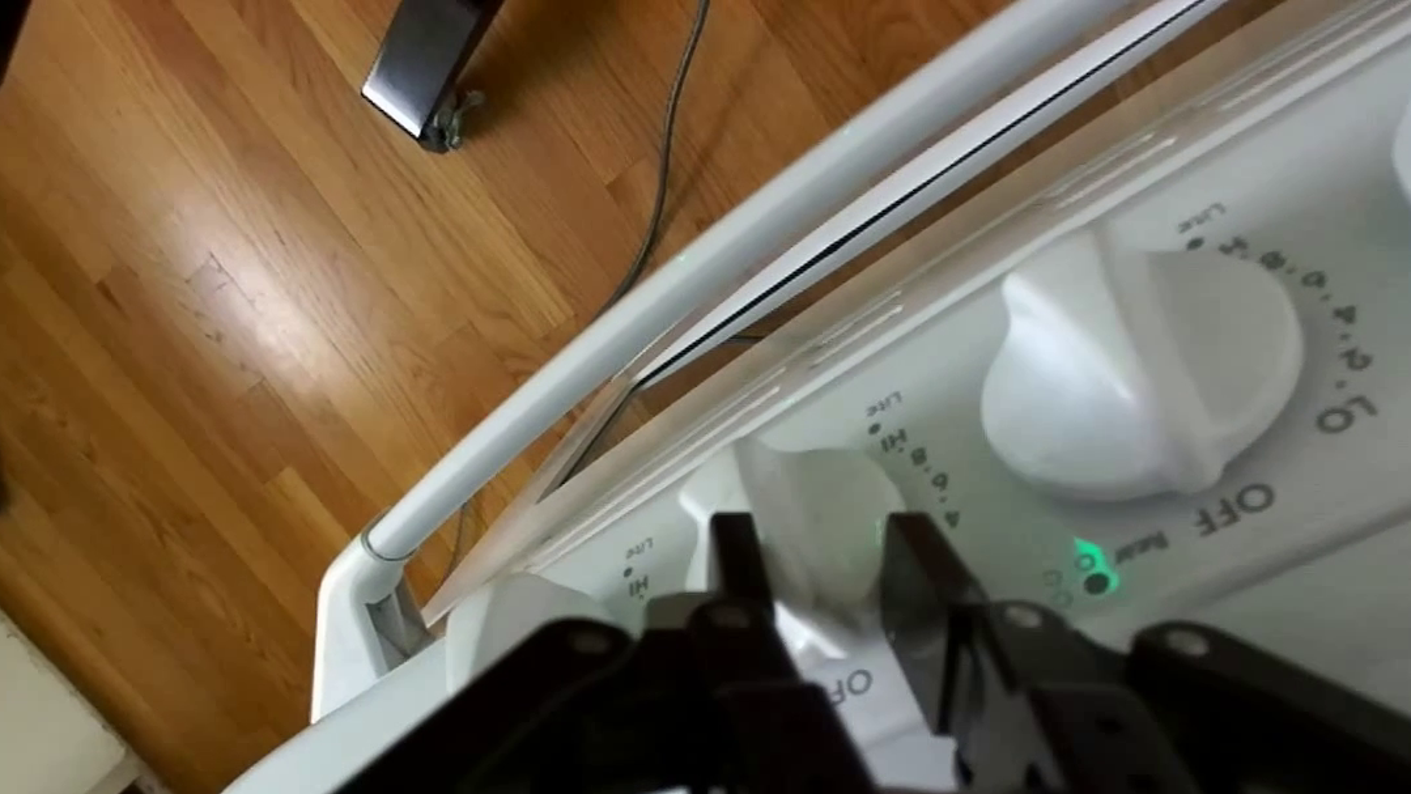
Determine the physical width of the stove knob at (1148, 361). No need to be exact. 5 cm
